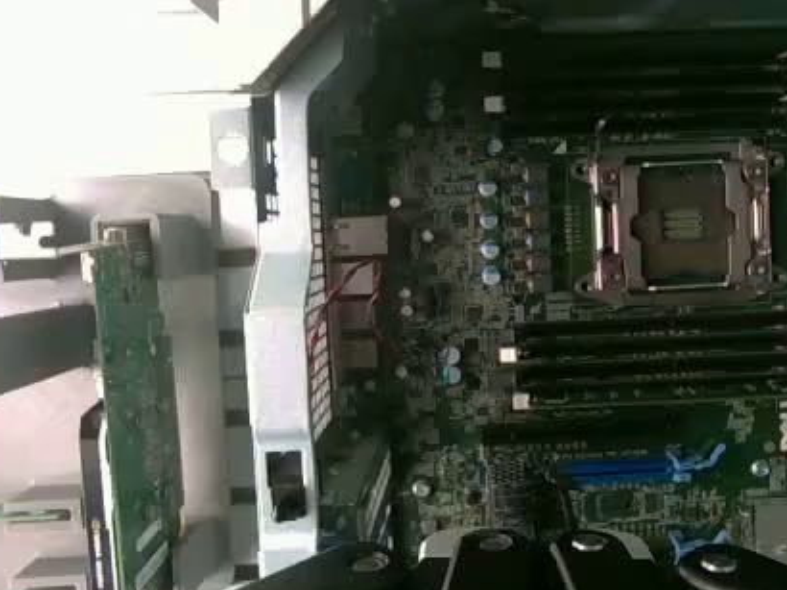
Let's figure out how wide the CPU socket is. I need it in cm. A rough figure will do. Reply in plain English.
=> The width across the CPU socket works out to 8 cm.
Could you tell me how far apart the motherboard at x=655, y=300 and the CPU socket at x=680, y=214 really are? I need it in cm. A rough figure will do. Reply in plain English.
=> From the motherboard at x=655, y=300 to the CPU socket at x=680, y=214 it is 4 cm.
